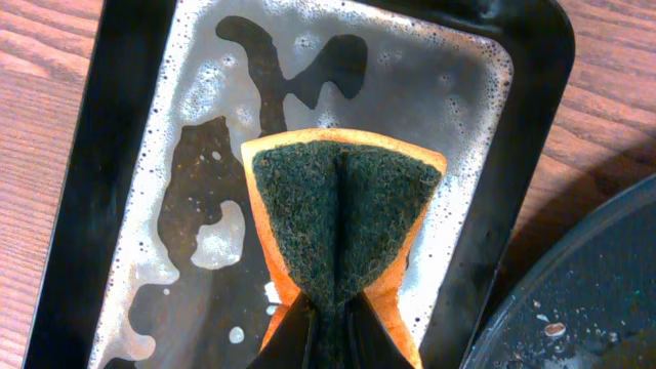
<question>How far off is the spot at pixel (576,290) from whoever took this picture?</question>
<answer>~16.4 centimeters</answer>
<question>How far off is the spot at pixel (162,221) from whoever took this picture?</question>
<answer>~18.1 centimeters</answer>
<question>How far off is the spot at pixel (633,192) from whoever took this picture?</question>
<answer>~14.2 centimeters</answer>
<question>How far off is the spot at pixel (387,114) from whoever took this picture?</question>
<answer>~16.6 centimeters</answer>
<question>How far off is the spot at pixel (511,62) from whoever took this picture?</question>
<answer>~15.6 centimeters</answer>
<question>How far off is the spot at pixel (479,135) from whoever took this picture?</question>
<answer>~16.3 centimeters</answer>
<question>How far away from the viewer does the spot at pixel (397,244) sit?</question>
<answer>~8.9 centimeters</answer>
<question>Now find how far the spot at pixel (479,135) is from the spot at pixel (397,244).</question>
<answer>~10.1 centimeters</answer>
